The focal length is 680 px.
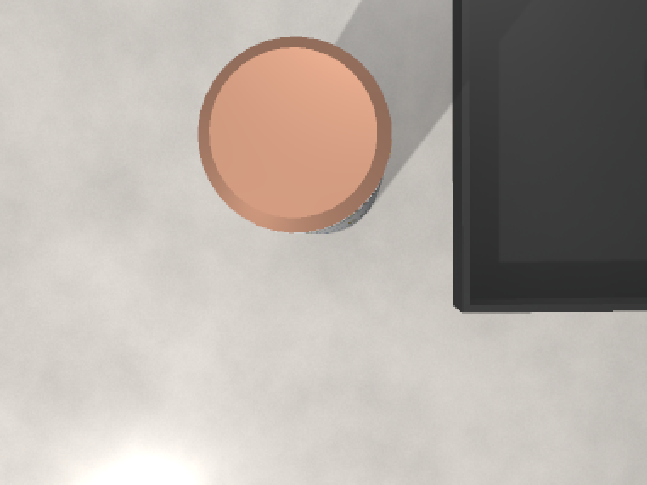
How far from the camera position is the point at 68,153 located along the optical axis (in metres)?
0.325

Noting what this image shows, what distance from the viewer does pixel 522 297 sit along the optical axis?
310 millimetres

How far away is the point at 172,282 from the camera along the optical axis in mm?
323

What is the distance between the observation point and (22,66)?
1.068ft

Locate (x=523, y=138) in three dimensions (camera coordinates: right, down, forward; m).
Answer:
(0.091, -0.047, 0.309)

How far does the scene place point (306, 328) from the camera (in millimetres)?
319

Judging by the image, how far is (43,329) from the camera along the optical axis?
0.326 m

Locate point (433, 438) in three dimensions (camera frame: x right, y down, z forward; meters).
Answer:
(0.052, 0.092, 0.316)

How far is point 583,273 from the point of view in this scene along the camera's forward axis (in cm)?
30.8

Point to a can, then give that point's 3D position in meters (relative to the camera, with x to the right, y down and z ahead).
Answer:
(296, 136), at (-0.007, -0.028, 0.184)

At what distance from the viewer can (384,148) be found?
185 mm
